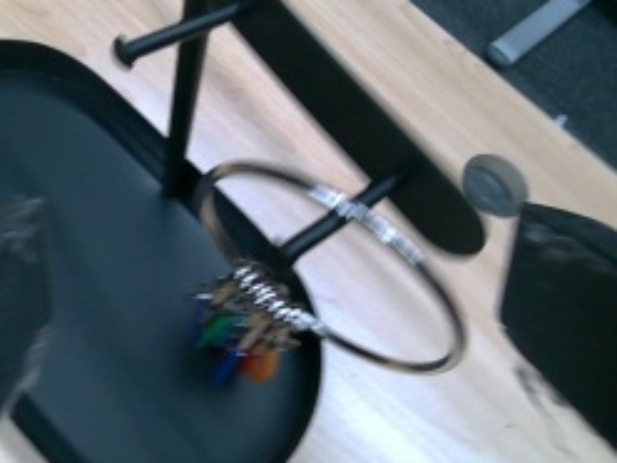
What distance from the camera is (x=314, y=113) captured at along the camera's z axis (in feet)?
0.505

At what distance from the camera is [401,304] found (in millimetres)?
347

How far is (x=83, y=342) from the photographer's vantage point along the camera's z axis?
0.909ft

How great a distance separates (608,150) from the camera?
125.2 cm

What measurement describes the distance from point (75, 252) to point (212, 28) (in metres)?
0.188

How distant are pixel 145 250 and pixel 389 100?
210mm

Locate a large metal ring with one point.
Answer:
[329,267]

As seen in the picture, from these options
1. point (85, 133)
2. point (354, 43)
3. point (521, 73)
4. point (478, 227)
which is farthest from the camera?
point (521, 73)

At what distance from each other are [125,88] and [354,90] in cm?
25.3

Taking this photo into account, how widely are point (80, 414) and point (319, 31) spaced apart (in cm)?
31.2

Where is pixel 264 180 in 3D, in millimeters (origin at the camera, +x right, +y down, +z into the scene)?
(-29, -33, 347)

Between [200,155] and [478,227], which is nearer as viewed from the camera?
[478,227]

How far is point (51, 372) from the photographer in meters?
0.267

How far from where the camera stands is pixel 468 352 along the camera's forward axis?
0.348m

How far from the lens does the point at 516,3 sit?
1379 millimetres

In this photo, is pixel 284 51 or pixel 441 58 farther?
pixel 441 58

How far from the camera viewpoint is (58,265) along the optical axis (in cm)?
28.7

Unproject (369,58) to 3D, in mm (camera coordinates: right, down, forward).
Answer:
(45, -131, 414)
